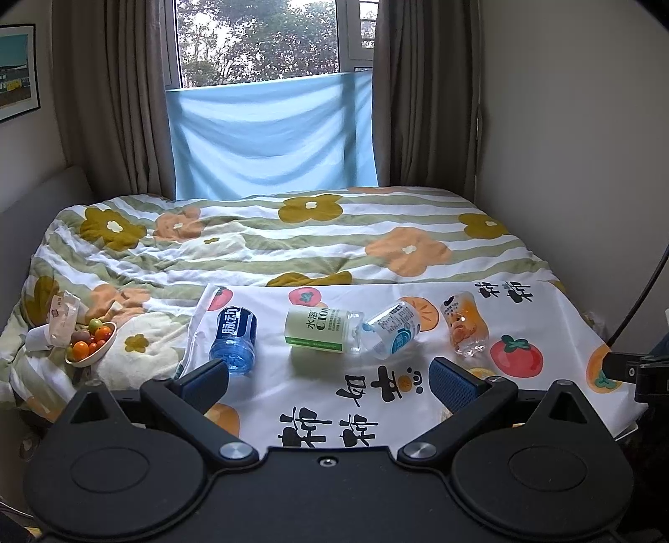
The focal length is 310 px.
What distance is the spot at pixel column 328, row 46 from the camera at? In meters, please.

about 1.238 m

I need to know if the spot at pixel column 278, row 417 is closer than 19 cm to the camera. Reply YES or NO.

NO

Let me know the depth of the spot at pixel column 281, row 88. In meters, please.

about 1.343 m

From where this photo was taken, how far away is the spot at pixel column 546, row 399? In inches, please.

about 2.9 in

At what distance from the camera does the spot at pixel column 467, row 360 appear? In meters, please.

about 0.425 m

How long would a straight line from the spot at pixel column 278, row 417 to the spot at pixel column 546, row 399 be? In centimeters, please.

about 34.9 cm

